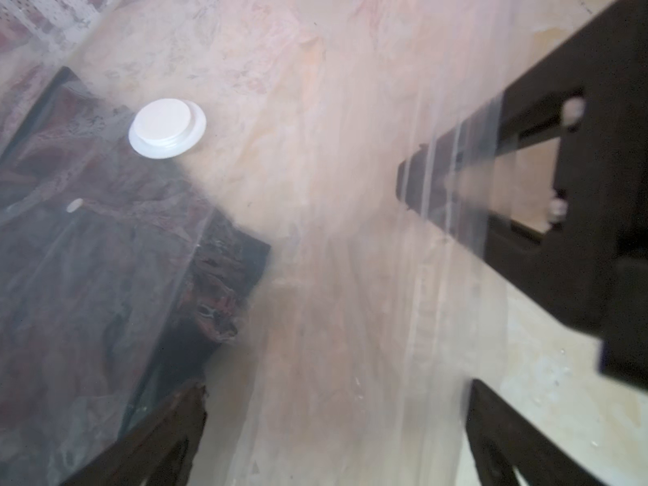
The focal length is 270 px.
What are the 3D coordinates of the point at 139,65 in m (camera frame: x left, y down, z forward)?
(0.188, -0.170, 0.279)

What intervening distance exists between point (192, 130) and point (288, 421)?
0.636ft

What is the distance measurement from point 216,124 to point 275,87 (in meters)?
0.059

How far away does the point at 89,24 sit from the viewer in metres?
0.323

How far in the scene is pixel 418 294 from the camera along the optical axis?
16.5 centimetres

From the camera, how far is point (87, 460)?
0.145 metres

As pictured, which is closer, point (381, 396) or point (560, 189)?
point (560, 189)

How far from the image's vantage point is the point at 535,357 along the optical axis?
0.476 ft

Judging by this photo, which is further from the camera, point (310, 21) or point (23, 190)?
point (310, 21)

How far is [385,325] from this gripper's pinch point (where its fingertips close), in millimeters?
76

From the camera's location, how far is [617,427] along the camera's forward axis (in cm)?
13.1

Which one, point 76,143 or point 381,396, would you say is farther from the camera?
point 76,143

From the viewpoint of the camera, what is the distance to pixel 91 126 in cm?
22.9

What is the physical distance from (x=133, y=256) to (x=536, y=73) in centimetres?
21.4

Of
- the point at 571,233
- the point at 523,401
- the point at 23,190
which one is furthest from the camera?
the point at 23,190

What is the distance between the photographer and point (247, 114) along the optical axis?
23.1 cm

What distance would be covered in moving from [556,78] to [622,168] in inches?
1.04

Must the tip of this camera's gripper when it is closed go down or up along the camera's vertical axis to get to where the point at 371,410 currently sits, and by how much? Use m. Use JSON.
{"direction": "down", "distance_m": 0.038}

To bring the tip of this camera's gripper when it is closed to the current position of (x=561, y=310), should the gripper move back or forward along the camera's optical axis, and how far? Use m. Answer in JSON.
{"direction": "back", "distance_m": 0.032}

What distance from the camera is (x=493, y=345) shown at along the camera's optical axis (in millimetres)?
150

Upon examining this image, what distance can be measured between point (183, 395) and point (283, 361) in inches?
3.50

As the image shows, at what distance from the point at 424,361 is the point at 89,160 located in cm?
27.0

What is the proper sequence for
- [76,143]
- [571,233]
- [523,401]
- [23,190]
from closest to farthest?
[571,233], [523,401], [23,190], [76,143]

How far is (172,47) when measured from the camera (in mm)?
278

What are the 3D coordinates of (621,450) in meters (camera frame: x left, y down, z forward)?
(-0.143, 0.093, 0.128)

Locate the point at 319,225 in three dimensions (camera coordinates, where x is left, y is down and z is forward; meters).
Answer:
(0.003, -0.012, 0.189)

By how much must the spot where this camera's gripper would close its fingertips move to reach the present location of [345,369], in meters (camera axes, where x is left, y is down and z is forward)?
(-0.011, 0.020, 0.065)
